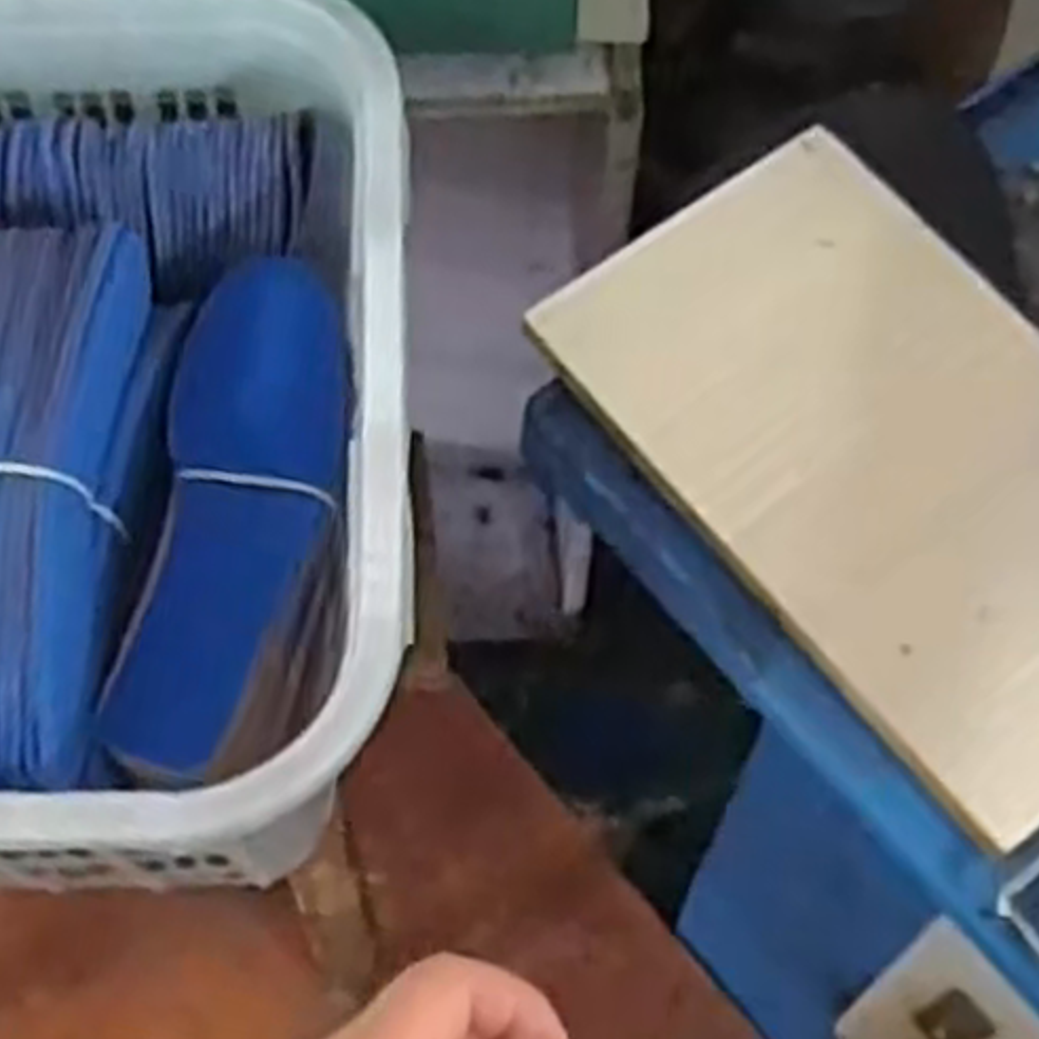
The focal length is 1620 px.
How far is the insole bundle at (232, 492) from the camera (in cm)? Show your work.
Endpoints: (299, 258), (182, 789)
Actual size ≈ 25.2 cm
Size in the image = sqrt((299 - 182)^2 + (789 - 258)^2) = 544 px
Depth = focal length * actual size / size in the image = 1620 * 25.2 / 544 = 75.0 cm
